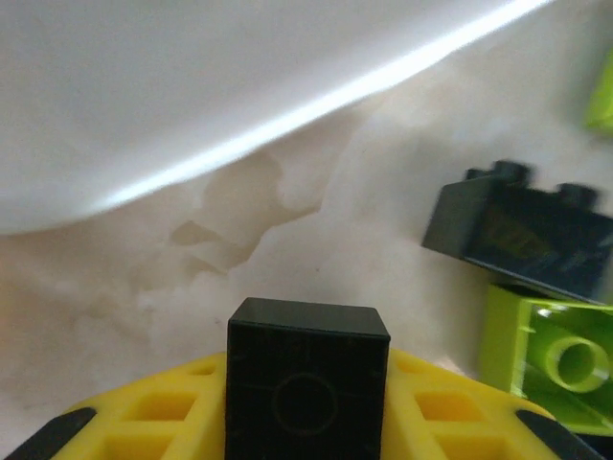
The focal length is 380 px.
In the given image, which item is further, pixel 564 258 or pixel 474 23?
pixel 474 23

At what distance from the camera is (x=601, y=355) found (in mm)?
91

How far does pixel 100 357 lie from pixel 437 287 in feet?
0.352

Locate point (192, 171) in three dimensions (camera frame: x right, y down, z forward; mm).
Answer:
(-32, -19, 113)

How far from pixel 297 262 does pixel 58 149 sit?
81mm

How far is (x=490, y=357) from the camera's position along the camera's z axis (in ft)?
0.337

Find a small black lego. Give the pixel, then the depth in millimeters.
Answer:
(307,379), 71 millimeters

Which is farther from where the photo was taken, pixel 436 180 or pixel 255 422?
pixel 436 180

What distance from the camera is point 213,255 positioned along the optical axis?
0.377ft

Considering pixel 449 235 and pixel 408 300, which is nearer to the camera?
pixel 449 235

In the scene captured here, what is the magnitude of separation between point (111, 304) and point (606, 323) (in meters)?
0.138

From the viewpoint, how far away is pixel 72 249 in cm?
11.7

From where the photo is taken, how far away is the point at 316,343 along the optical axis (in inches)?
2.76

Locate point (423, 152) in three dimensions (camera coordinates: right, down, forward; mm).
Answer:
(36, -24, 110)

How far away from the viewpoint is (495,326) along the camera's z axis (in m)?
0.101

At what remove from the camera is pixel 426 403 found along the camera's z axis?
71 mm

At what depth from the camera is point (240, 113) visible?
0.109 m

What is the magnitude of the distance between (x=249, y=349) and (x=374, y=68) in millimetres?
84
